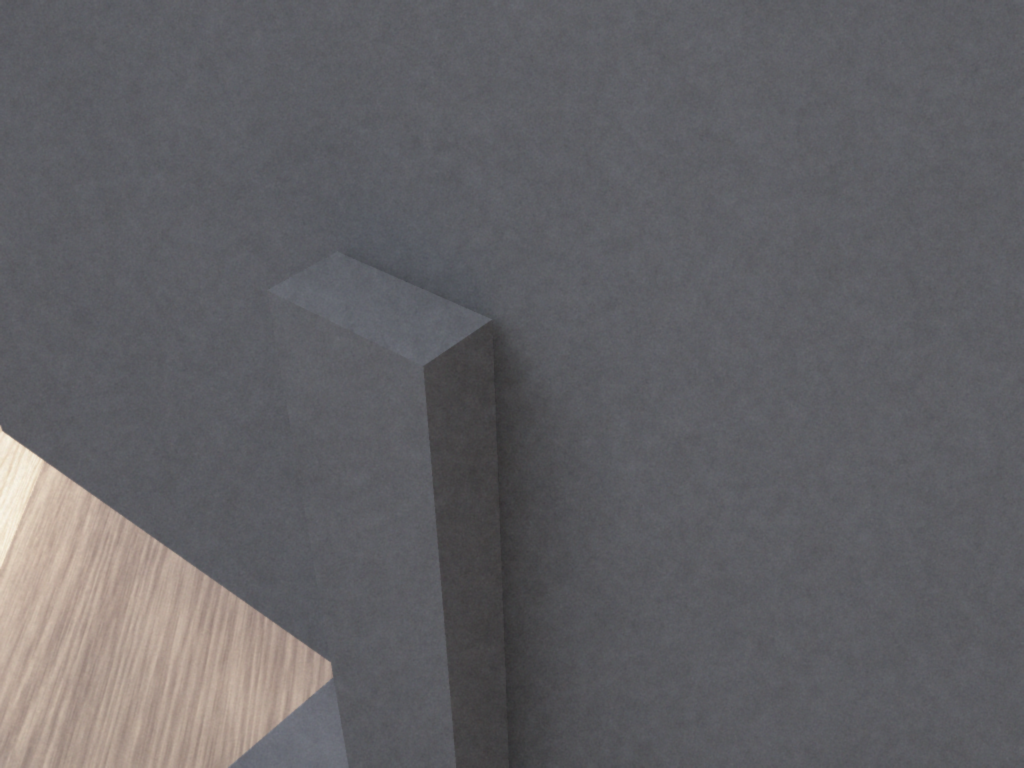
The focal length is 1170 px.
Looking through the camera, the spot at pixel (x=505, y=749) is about 389 mm away.
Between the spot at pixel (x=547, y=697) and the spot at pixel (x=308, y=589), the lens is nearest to the spot at pixel (x=547, y=697).
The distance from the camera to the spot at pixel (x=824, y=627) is 267 mm.
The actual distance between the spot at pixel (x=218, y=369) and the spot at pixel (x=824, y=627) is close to 224 mm.
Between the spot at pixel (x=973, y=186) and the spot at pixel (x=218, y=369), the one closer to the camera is the spot at pixel (x=973, y=186).
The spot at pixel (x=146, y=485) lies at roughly 488 mm from the camera.
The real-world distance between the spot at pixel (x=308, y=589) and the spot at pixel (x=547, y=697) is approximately 116 mm.
